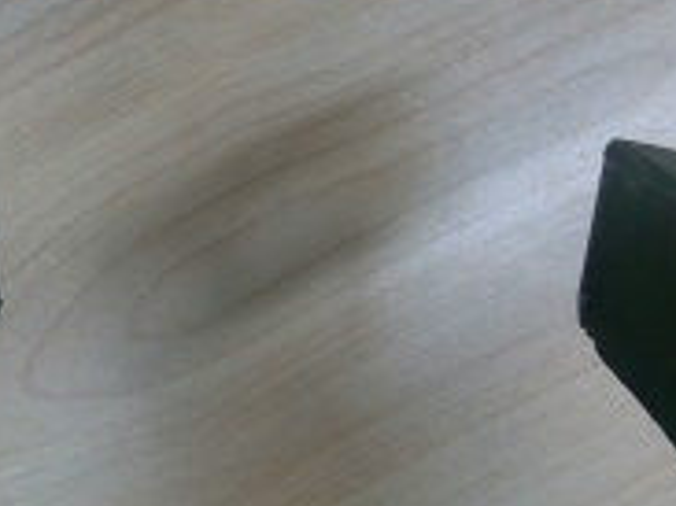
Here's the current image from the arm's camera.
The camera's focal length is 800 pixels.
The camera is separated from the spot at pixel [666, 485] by 16 cm.
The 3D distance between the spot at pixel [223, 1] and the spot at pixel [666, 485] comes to 12 cm.
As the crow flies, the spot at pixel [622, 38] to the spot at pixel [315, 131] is 5 cm.
